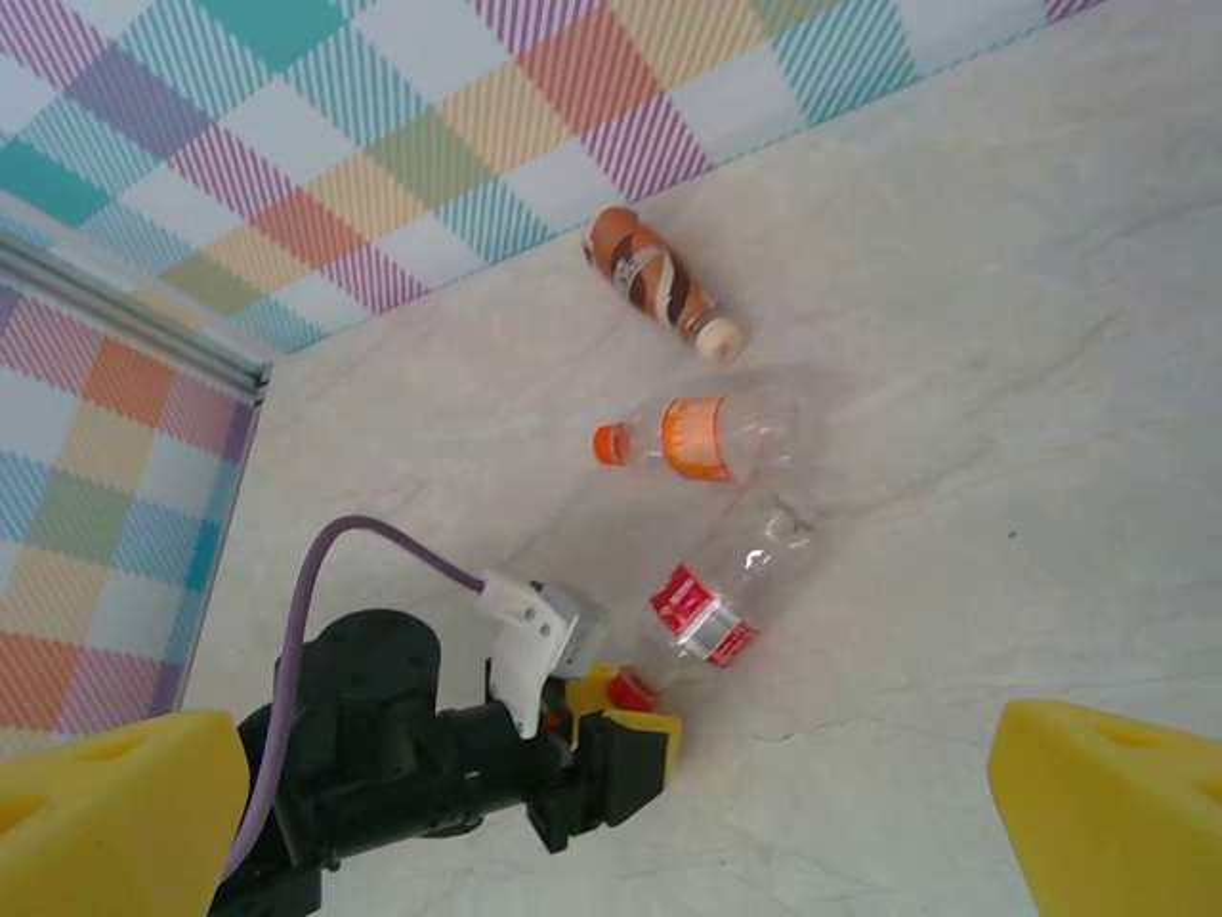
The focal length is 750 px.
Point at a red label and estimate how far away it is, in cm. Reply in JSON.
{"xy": [705, 616], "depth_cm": 42.4}
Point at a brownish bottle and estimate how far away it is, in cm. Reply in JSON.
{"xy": [659, 287], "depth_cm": 55.9}
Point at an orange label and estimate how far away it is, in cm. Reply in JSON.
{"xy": [697, 436], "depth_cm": 47.6}
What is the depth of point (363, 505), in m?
0.74
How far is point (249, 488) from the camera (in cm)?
86.9
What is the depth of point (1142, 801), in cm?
6.8
